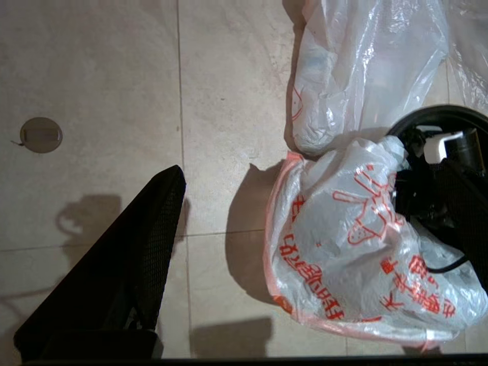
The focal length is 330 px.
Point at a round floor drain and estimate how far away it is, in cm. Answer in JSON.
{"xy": [41, 134], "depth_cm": 53.3}
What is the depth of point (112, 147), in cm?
56.5
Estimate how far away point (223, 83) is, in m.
0.627
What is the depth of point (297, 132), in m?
0.605
